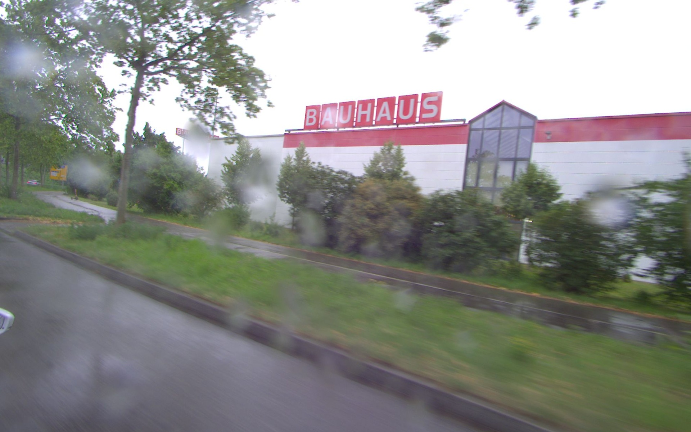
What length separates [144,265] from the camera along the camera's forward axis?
22.7 feet

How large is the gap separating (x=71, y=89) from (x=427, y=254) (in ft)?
70.9

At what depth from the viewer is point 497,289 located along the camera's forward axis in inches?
412

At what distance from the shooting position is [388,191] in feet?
47.3

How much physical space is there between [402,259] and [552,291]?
490 cm

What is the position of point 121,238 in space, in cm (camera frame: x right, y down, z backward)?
(-601, 33, -945)

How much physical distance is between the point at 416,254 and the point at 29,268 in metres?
10.9

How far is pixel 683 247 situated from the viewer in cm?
851

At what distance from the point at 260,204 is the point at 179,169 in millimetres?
13081

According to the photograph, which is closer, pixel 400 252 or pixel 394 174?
pixel 400 252

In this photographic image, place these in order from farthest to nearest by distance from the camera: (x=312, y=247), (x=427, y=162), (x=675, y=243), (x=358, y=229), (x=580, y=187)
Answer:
(x=427, y=162)
(x=580, y=187)
(x=312, y=247)
(x=358, y=229)
(x=675, y=243)

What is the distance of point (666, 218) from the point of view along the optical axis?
31.2 feet

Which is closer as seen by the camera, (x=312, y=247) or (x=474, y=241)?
(x=474, y=241)

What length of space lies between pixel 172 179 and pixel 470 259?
20.0 meters

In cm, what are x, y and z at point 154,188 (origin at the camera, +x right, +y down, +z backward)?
(-1320, -245, -2434)

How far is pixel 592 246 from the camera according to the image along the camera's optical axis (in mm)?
9869

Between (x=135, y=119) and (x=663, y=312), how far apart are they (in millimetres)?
15738

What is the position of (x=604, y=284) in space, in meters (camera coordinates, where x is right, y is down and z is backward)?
(7.58, 1.66, -10.48)

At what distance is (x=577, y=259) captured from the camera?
9.89m

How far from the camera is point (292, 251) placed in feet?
43.8

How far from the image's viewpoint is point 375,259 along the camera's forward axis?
43.9ft

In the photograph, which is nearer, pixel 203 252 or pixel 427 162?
pixel 203 252

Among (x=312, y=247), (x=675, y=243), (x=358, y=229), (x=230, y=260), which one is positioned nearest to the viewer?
(x=230, y=260)
